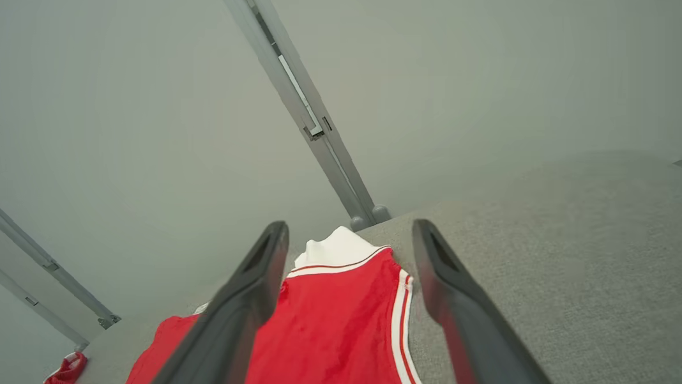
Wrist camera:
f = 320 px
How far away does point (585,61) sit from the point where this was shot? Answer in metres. around 0.572 metres
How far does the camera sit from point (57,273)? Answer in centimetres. around 83.6 centimetres
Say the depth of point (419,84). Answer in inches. around 24.3 inches
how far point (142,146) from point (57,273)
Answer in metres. around 0.487 metres
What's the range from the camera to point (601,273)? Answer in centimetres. around 25.0 centimetres
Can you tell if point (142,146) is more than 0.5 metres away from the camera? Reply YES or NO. YES
